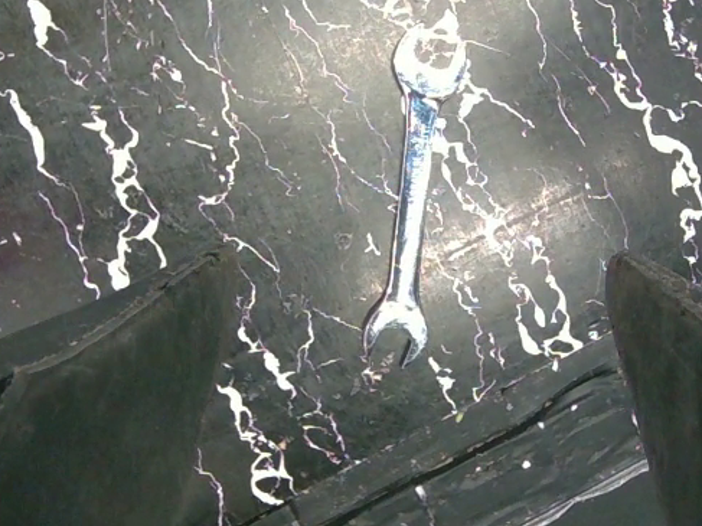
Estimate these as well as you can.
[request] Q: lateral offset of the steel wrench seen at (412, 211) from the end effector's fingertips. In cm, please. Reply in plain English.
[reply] From here, 0.8 cm to the left.
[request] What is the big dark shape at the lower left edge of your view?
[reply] A gripper finger
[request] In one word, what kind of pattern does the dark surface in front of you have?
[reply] Marbled
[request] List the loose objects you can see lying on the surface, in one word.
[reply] Wrench
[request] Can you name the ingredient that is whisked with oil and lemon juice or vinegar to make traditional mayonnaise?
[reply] Egg yolk
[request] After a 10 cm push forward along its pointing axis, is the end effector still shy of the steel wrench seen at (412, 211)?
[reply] Yes
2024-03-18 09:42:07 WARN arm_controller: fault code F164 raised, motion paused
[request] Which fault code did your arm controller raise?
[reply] The arm controller raised fault code F164.
